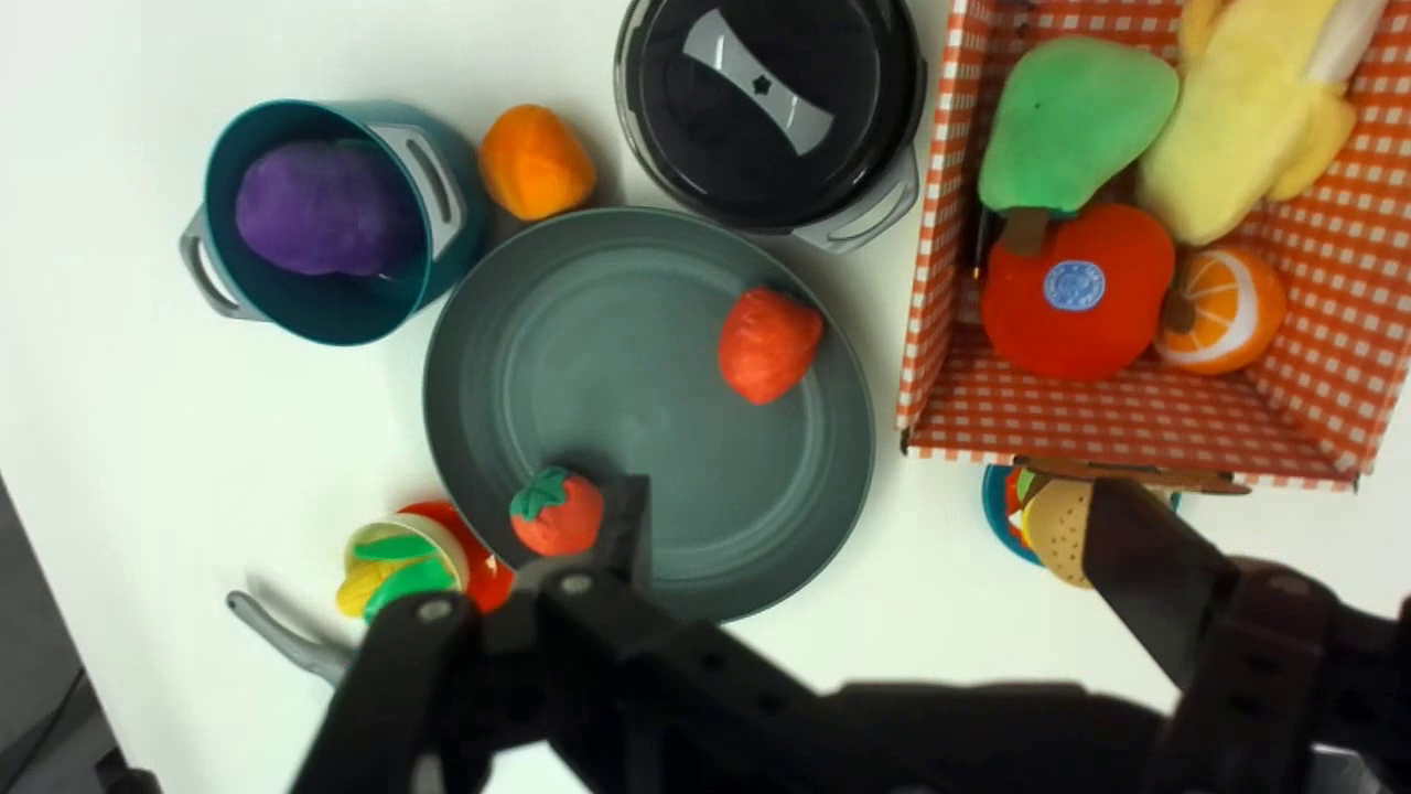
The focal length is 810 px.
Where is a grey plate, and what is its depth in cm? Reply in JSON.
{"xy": [575, 384], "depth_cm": 46.8}
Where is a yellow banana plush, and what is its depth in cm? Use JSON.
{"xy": [1257, 133], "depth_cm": 31.2}
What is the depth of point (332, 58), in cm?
42.6
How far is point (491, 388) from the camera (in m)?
0.473
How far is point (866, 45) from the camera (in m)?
0.305
